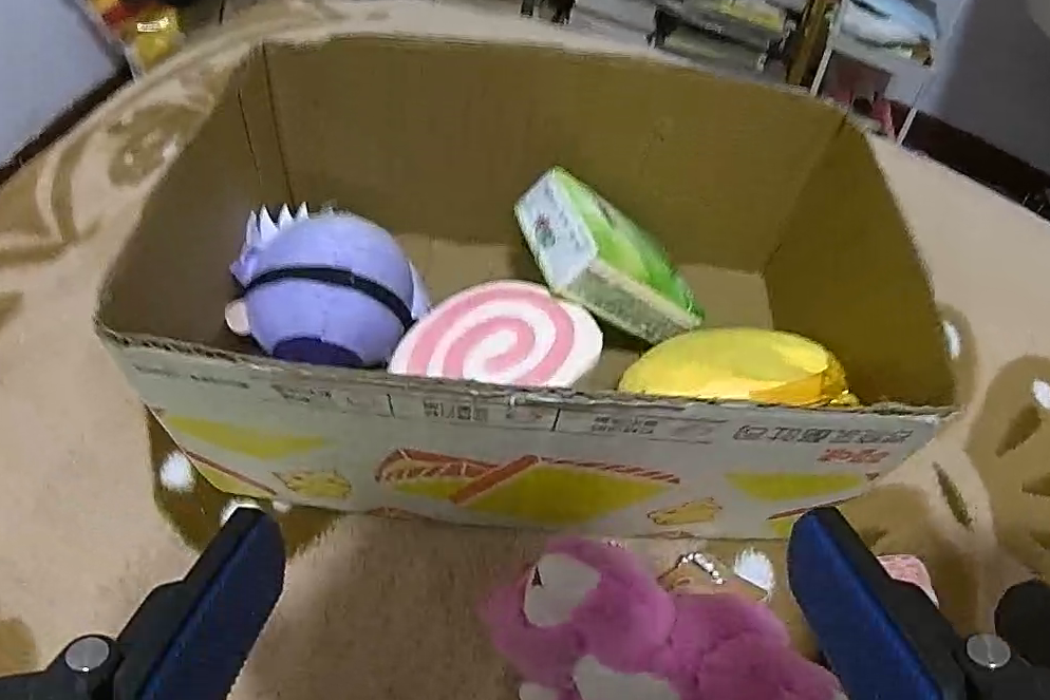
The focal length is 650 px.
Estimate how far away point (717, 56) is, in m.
1.044
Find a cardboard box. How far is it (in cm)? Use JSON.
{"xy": [419, 118], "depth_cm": 25.1}
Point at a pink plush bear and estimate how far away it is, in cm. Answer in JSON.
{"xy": [701, 680], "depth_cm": 14.1}
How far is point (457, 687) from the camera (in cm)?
20.0
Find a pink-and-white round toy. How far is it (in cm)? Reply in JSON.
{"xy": [490, 333], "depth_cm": 21.9}
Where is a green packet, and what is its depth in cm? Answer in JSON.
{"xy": [589, 251], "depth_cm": 22.3}
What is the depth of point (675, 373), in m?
0.216
